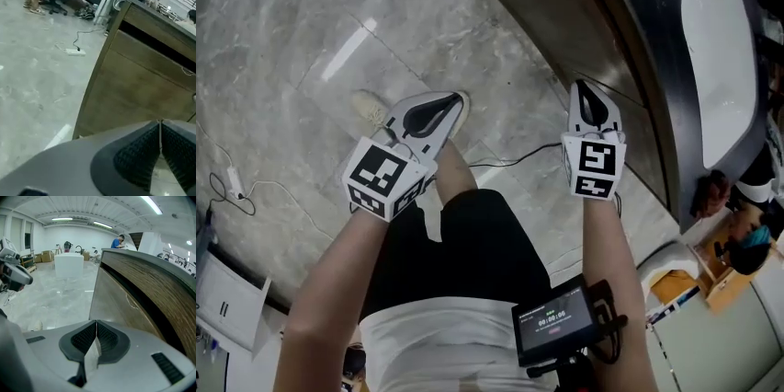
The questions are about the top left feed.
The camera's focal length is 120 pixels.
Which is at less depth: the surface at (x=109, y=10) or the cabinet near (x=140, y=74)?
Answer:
cabinet near (x=140, y=74)
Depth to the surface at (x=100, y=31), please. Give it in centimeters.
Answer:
241.9
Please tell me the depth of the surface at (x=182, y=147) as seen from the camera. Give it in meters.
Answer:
0.074
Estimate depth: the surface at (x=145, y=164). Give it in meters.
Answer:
0.093
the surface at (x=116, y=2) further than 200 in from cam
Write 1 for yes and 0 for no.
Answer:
0
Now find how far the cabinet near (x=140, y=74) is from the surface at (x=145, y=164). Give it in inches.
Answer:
11.7
